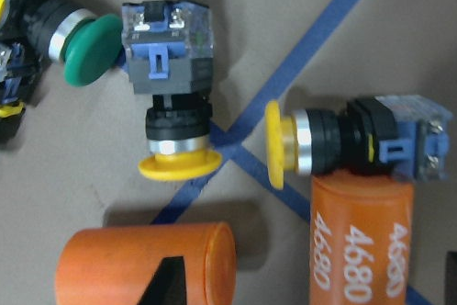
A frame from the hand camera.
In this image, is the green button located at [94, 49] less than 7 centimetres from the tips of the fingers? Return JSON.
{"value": false}
